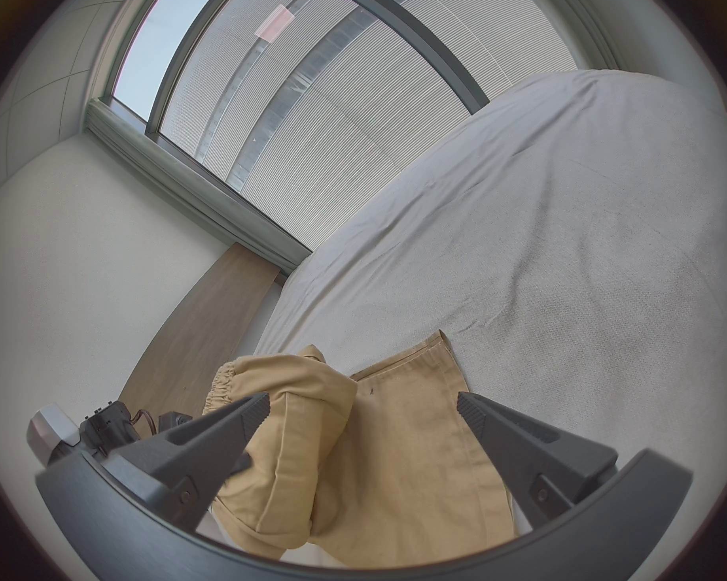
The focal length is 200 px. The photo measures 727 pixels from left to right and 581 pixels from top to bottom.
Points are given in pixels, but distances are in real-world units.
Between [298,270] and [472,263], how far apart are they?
119.3 cm

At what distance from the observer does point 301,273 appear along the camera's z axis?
1.18 meters

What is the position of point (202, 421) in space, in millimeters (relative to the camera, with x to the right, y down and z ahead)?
(-57, 47, 54)

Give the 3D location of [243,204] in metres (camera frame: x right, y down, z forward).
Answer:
(-0.780, -0.559, 1.166)

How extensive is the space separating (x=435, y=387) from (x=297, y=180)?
1.31 metres

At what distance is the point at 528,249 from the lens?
0.21 meters

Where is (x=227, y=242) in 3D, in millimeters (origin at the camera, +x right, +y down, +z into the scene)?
(-973, -348, 1288)

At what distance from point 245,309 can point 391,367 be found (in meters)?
1.13

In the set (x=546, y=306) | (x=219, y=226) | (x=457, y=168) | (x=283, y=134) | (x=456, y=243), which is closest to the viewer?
(x=546, y=306)

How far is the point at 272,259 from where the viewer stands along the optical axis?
1.38 meters

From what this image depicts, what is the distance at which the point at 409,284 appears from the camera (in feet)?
1.20

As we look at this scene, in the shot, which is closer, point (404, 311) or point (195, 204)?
point (404, 311)

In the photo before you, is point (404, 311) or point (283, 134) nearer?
point (404, 311)

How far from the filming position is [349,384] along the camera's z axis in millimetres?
202

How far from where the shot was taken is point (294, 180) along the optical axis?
113.6 cm

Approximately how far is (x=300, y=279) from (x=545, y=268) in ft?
3.51

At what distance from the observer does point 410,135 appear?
935mm

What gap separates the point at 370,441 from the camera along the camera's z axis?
229 millimetres

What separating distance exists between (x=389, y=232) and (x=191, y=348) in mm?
1046

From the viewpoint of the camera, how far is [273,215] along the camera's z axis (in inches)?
50.93

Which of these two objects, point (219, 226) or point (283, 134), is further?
point (219, 226)

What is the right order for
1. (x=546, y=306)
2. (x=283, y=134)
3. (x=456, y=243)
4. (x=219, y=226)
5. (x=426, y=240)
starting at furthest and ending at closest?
(x=219, y=226)
(x=283, y=134)
(x=426, y=240)
(x=456, y=243)
(x=546, y=306)

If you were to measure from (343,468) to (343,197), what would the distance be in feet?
4.16
